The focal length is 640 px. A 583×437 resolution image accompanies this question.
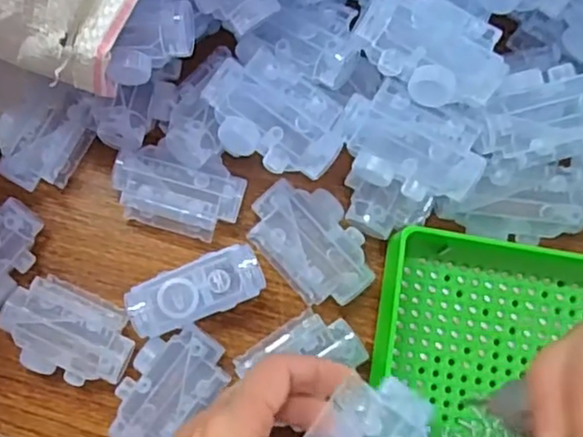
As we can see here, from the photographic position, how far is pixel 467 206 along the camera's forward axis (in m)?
0.343

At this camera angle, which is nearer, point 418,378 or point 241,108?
point 241,108

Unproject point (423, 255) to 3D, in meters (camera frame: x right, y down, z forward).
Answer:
(0.068, 0.019, 0.358)

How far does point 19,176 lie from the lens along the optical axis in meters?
0.323

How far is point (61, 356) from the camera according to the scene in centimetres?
32.0

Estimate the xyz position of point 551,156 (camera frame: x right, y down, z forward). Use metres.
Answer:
(0.120, -0.030, 0.327)

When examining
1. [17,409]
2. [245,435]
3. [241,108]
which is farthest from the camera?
[17,409]

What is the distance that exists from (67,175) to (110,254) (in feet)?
0.166

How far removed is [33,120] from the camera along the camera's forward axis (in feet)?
1.071

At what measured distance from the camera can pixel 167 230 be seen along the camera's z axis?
34.8cm

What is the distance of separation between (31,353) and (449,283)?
0.222 metres

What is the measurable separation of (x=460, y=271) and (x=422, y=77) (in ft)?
0.359

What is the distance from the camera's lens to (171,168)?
33.0 centimetres

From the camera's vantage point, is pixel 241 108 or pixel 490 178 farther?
pixel 490 178

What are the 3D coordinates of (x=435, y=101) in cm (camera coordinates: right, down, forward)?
(6.5, -5.4, 31.1)

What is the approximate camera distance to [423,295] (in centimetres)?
35.4

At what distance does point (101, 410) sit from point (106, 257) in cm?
8.3

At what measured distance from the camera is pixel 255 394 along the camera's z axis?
26.7 cm

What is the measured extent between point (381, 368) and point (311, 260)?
68 millimetres

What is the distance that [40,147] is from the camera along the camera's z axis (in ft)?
1.051

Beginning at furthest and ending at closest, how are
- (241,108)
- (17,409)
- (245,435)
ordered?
(17,409), (241,108), (245,435)

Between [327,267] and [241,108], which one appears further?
[327,267]
